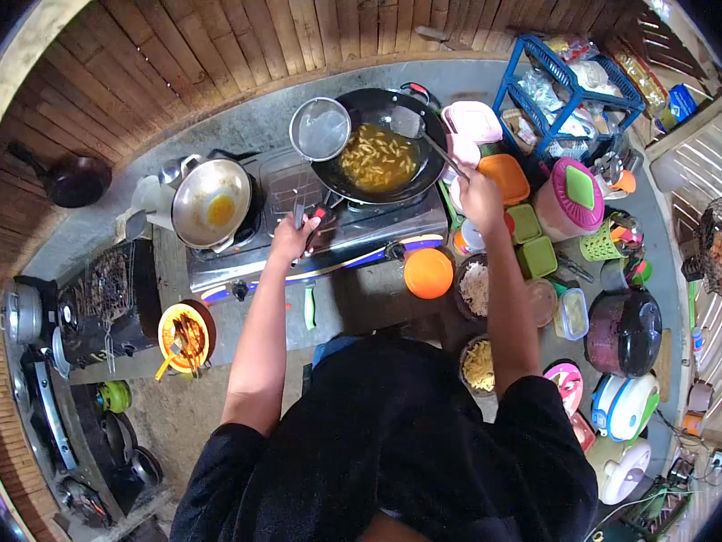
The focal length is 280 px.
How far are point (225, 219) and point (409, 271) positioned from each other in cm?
49.9

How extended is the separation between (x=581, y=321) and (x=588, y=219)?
1.051 ft

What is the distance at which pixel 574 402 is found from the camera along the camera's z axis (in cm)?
64.3

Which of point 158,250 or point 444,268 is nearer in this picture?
point 444,268

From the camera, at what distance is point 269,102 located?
582mm

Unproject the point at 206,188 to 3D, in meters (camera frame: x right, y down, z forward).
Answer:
(-0.412, -0.226, 0.635)

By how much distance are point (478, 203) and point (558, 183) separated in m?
0.399

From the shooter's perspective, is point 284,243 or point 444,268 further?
point 444,268

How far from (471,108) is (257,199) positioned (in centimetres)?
70.4

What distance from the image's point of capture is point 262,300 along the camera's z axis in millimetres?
402

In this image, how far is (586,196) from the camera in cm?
55.6

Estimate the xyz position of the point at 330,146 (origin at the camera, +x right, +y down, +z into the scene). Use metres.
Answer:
(-0.068, -0.281, 0.576)

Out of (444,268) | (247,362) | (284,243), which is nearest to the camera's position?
(247,362)

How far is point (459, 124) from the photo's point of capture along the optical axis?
71.6 centimetres

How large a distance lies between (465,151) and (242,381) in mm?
744

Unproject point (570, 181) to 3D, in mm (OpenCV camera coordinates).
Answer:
(569, -249, 563)

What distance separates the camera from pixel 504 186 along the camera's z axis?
2.216 ft

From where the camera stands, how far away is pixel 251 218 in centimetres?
66.1

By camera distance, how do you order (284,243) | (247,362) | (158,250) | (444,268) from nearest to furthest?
1. (247,362)
2. (284,243)
3. (444,268)
4. (158,250)

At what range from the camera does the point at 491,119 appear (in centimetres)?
71.4

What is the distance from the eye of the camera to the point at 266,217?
2.177 ft

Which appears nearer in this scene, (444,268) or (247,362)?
(247,362)

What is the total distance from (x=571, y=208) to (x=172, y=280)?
3.959 ft
